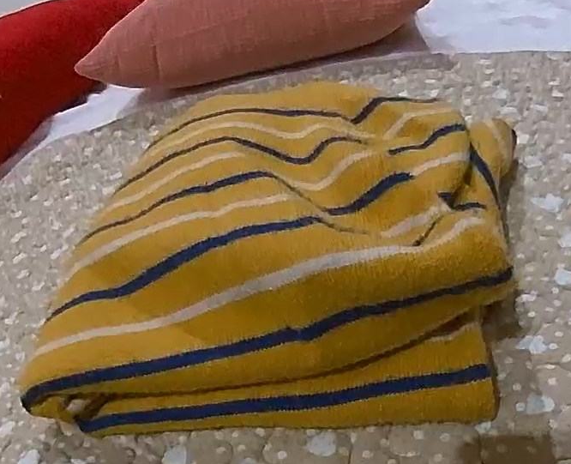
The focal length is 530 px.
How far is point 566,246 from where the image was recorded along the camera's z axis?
0.777 feet

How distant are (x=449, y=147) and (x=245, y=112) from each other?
11.2 cm

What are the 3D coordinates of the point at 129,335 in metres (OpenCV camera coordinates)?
(-0.062, 0.038, 0.199)

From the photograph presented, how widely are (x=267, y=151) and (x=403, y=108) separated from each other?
0.081 meters

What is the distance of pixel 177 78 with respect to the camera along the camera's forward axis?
0.626m

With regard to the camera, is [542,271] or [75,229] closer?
[542,271]

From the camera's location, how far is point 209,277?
0.634 feet

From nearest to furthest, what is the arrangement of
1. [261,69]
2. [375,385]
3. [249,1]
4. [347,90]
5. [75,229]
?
[375,385], [347,90], [75,229], [249,1], [261,69]

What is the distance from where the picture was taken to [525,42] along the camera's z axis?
568 mm

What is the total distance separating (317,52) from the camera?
23.72 inches

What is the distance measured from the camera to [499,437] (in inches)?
6.36

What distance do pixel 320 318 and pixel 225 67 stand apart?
0.501 meters

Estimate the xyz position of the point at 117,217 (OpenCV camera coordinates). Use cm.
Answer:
(-8.2, -1.0, 24.9)

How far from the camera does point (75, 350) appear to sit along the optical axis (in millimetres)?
199

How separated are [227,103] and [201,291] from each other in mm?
158

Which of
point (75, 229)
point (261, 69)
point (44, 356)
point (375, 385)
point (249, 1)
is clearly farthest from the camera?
point (261, 69)

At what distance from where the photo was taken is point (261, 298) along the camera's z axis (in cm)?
18.2

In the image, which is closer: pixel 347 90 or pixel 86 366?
pixel 86 366

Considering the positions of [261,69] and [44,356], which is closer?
[44,356]

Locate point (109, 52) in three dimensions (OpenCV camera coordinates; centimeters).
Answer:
(-21.9, -22.3, 59.3)

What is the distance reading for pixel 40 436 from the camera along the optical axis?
21.6 centimetres

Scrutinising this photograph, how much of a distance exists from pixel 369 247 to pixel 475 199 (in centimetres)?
9.0
